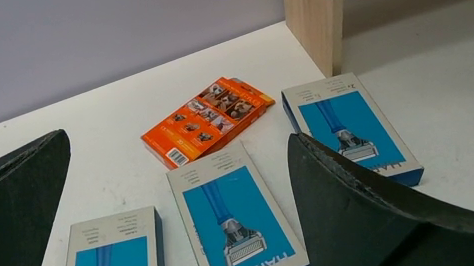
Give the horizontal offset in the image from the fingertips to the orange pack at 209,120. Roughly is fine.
26 millimeters to the right
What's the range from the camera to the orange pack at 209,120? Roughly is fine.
595 millimeters
